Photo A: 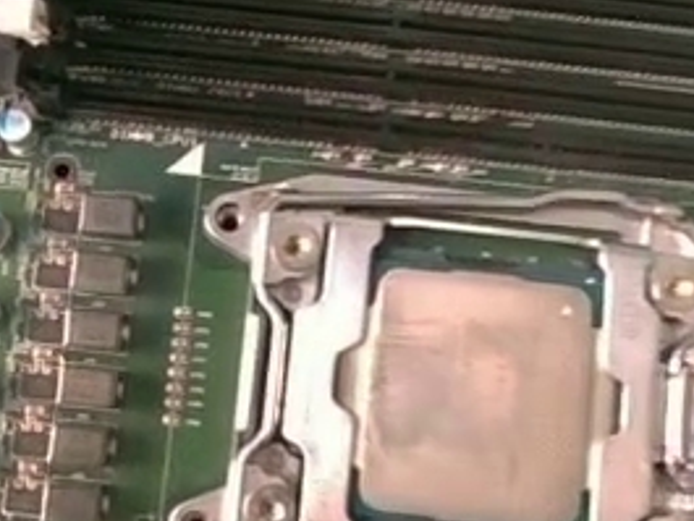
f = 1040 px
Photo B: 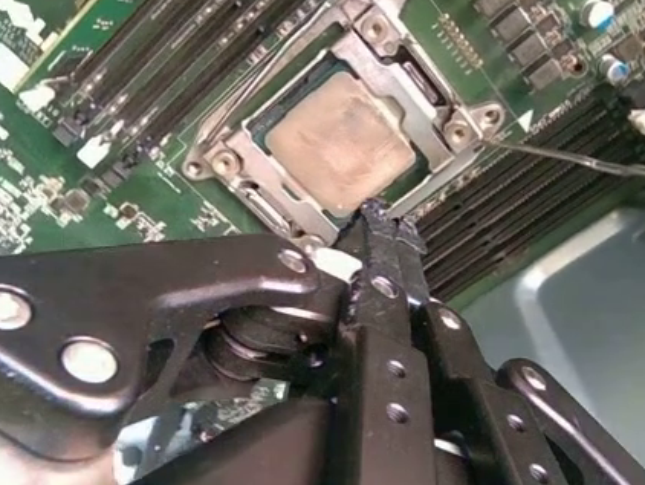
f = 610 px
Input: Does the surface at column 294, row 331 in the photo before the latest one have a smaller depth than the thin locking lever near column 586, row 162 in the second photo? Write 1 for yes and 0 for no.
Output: 1
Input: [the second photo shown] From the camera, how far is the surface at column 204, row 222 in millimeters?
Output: 239 mm
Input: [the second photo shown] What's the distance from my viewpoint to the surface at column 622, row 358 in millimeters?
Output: 193 mm
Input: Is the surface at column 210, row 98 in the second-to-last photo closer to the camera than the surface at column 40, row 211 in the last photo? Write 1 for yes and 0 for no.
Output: 1
